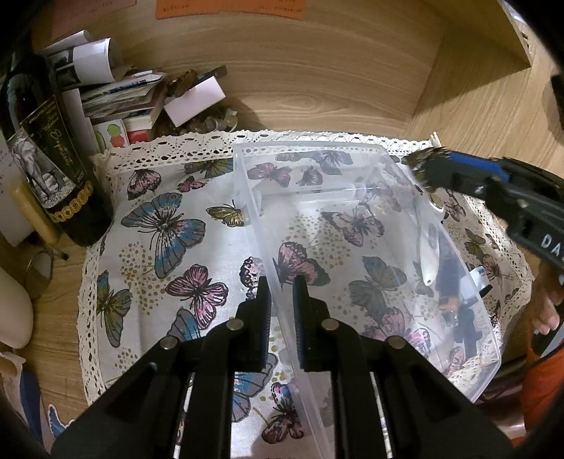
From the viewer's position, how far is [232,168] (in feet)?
0.826

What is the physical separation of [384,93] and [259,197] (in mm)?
354

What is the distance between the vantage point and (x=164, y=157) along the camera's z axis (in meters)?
0.215

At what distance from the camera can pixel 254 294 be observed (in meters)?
0.174

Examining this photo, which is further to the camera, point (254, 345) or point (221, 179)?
point (221, 179)

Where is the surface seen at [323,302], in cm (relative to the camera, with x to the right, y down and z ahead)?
(1.9, 3.4, 9.4)

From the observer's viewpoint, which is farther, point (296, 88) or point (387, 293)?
point (296, 88)

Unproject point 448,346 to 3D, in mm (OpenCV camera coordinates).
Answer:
(178, 127, 154)

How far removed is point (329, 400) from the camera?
12.6 centimetres

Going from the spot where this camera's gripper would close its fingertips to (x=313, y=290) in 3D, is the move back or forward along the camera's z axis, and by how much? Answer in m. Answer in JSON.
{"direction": "forward", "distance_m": 0.053}

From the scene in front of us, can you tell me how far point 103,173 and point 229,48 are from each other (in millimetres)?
235

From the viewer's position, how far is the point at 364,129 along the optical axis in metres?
0.410

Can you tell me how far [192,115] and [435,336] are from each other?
14.63 inches

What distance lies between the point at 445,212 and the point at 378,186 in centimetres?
17.5

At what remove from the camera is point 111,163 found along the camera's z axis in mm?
183

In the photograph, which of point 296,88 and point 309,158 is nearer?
point 309,158

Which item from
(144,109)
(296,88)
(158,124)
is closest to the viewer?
(144,109)

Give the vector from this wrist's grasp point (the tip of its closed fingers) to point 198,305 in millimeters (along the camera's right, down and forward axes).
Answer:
(-67, 27, 26)

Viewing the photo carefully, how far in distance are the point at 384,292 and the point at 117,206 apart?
1.019 ft

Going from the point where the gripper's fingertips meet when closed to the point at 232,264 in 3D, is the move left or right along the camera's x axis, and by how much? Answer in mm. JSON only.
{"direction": "left", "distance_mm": 43}

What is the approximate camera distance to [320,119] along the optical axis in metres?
0.367

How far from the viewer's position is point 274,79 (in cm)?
28.2

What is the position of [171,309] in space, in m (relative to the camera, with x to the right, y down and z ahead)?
(-0.089, 0.065, 0.150)

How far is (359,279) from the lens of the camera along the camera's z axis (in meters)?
0.196

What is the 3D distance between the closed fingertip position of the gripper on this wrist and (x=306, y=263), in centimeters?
7.1

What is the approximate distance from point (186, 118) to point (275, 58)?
0.545 ft

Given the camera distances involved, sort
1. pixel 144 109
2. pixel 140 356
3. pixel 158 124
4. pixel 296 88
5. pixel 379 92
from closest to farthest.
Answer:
1. pixel 140 356
2. pixel 144 109
3. pixel 158 124
4. pixel 296 88
5. pixel 379 92
